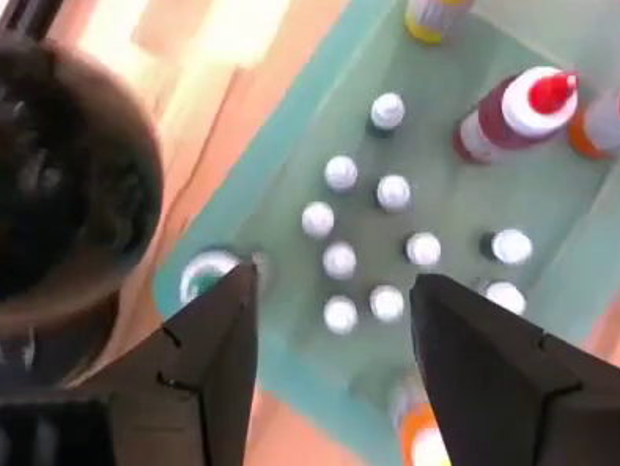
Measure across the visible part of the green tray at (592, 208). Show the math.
Actual size ≈ 22.9 cm
Edges: (292, 87), (606, 307)
Size in pixels = √((606 - 292)² + (307 - 87)²) = 383 px
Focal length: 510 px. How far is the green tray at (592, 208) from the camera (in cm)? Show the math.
Distance from the camera = focal length · actual size / size in pixels = 510 · 22.9 / 383 = 30.5 cm
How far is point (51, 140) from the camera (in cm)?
18.4
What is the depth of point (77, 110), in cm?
19.5
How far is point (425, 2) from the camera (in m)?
0.262
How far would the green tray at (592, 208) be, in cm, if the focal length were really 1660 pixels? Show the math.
Distance from the camera = focal length · actual size / size in pixels = 1660 · 22.9 / 383 = 99.3 cm
